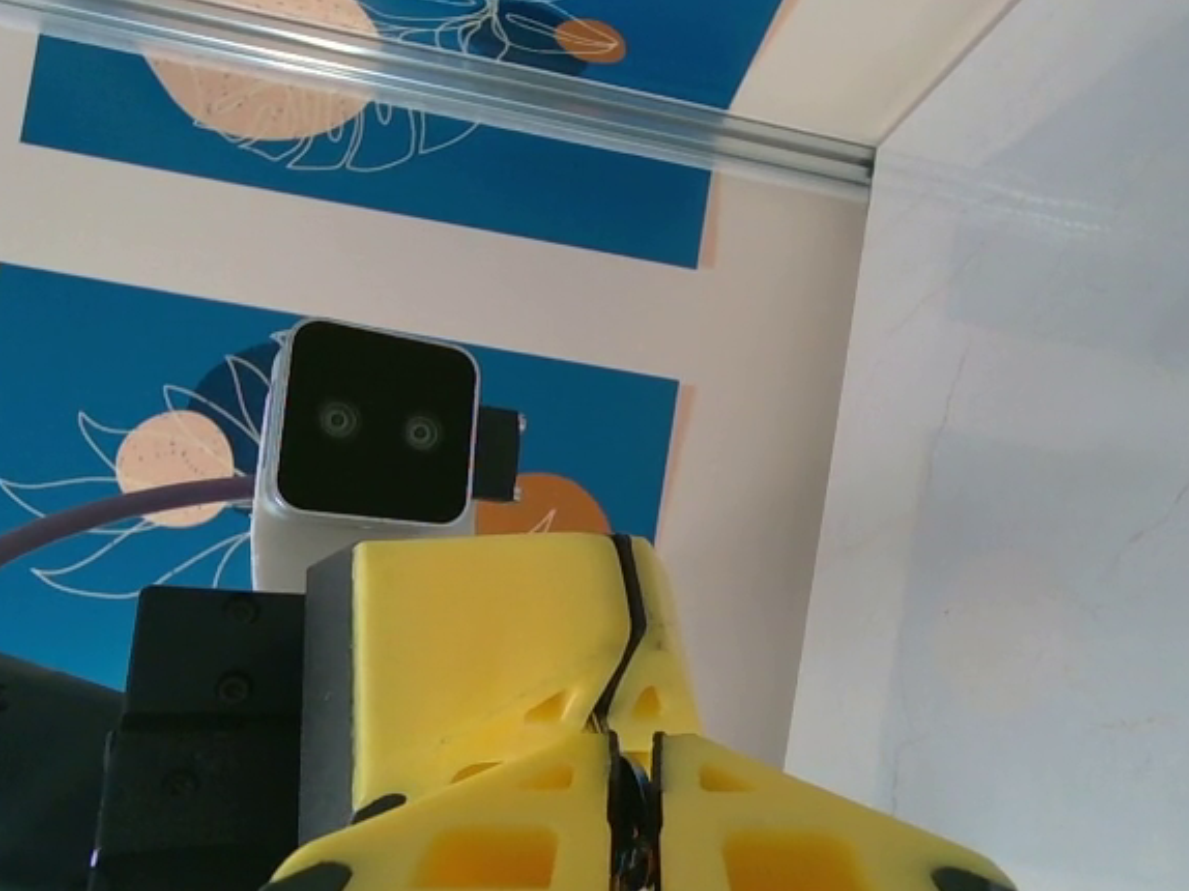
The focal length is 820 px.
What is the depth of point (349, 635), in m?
0.103
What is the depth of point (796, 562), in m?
0.771
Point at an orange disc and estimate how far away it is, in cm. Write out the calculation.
Pixel: (593, 40)
Edges: (560, 41), (624, 41)
Size in the image = 624 - 560 = 64 px
True size: about 5.5 cm
Distance from the camera = focal length * true size / size in the image = 820 * 5.5 / 64 = 70.5 cm
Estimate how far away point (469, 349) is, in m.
0.751
